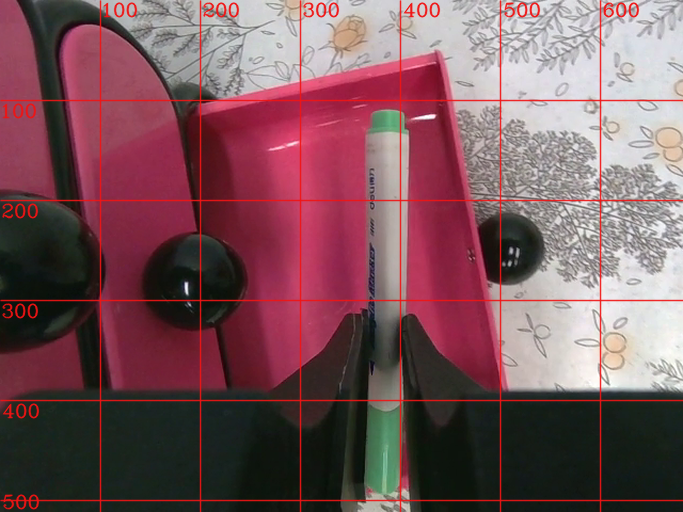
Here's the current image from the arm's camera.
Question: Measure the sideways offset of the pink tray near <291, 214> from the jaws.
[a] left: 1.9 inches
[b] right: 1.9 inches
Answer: a

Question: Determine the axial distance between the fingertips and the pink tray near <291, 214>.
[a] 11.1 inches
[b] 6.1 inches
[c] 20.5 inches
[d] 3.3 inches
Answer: d

